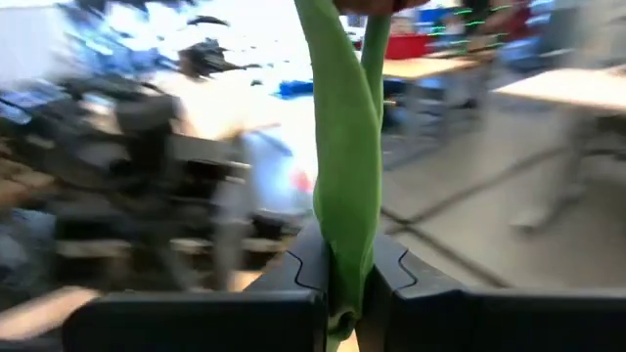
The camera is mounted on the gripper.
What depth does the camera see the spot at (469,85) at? 340.3 cm.
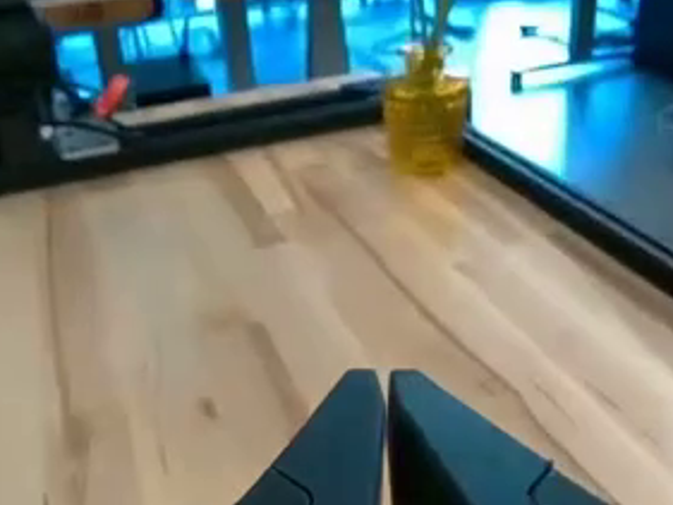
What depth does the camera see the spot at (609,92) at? 350.8 cm.
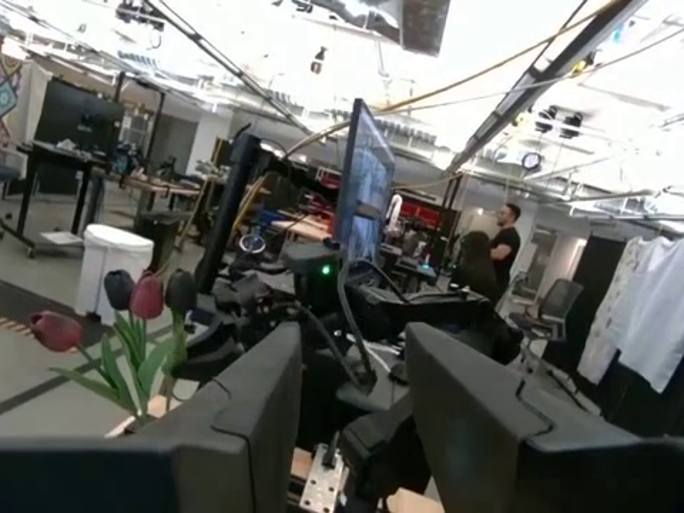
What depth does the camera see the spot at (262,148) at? 108.2 cm.
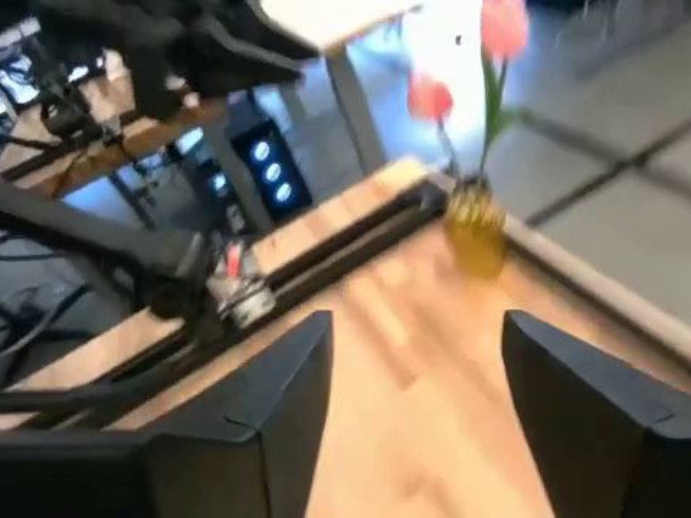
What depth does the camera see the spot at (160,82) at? 31.1 cm.
